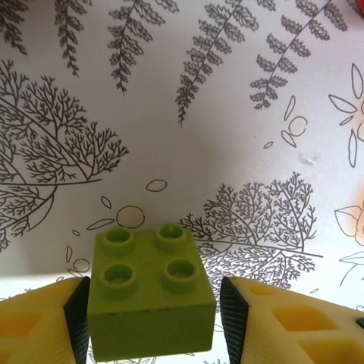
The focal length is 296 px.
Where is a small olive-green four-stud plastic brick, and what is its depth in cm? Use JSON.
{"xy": [148, 291], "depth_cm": 7.4}
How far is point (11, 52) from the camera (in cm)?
7.1
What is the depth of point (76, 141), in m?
0.08
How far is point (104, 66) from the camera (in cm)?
7.4
